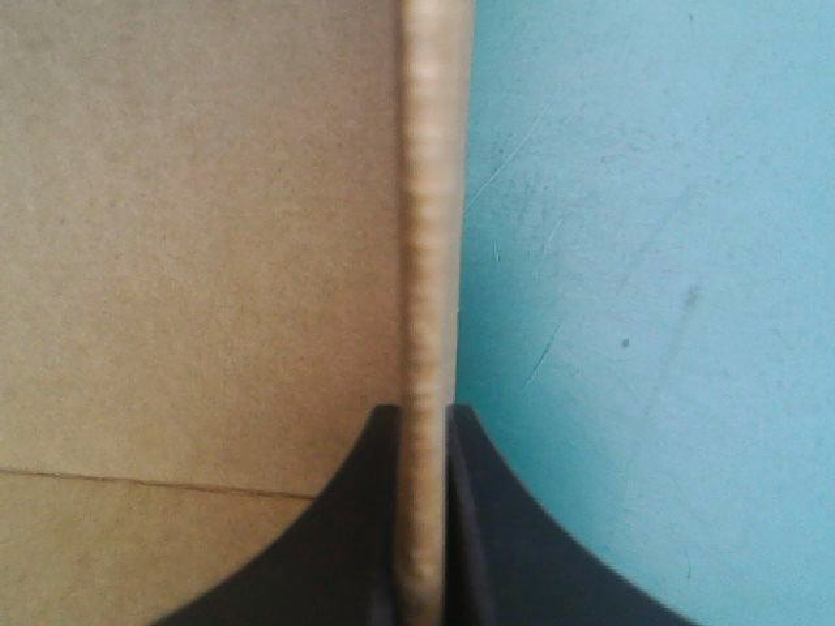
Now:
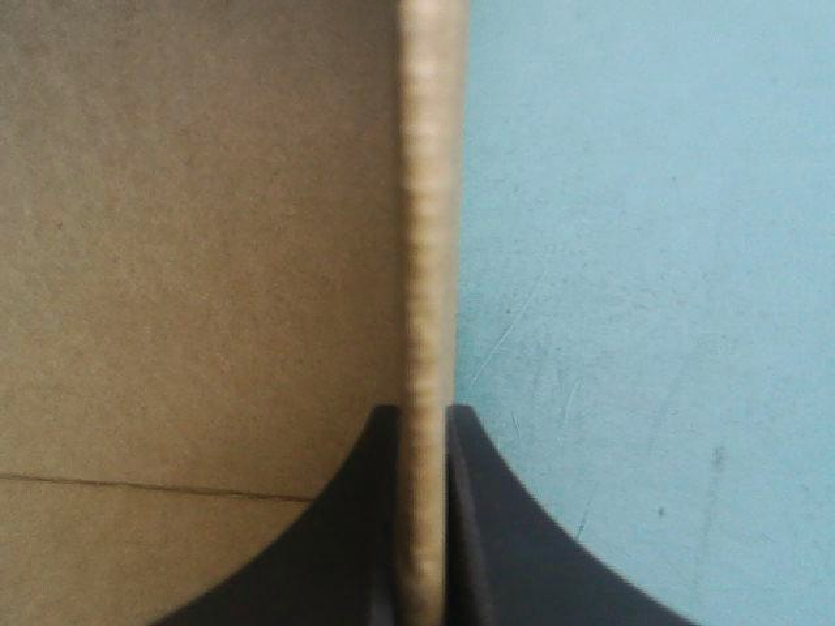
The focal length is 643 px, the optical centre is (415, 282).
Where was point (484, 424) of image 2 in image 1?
[466, 256]
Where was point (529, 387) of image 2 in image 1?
[512, 224]
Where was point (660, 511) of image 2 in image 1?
[625, 343]
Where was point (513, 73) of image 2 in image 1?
out of view
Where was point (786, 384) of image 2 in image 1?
[775, 229]
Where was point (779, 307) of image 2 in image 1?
[782, 152]
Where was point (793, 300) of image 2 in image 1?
[799, 146]
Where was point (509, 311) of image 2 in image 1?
[502, 150]
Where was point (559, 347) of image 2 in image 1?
[546, 186]
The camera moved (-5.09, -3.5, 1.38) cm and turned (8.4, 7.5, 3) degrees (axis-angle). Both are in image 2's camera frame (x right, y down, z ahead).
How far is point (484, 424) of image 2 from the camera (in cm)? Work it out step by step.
Match in image 1: (466, 256)
Lens distortion: small
With the camera's turn undone = (466, 256) rotated by (-8.4, -7.5, -3) degrees = (383, 350)
Disparity in x = 383 - 484 = -101 px
Pixels from centre = 383 - 415 = -32 px
Depth = (focal length * move right - pixels from centre * move ahead) / disparity = (643 * (-5.09) - (-32) * 1.38) / (-101) = (-3272.87 - (-44.16)) / (-101) = -3228.71 / (-101) = 32.0 cm
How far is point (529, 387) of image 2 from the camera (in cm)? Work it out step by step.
Match in image 1: (512, 224)
Lens distortion: small
With the camera's turn undone = (512, 224) rotated by (-8.4, -7.5, -3) degrees = (426, 316)
Disparity in x = 426 - 529 = -103 px
Pixels from centre = 426 - 415 = 11 px
Depth = (focal length * move right - pixels from centre * move ahead) / disparity = (643 * (-5.09) - 11 * 1.38) / (-103) = (-3272.87 - 15.18) / (-103) = -3288.05 / (-103) = 31.9 cm
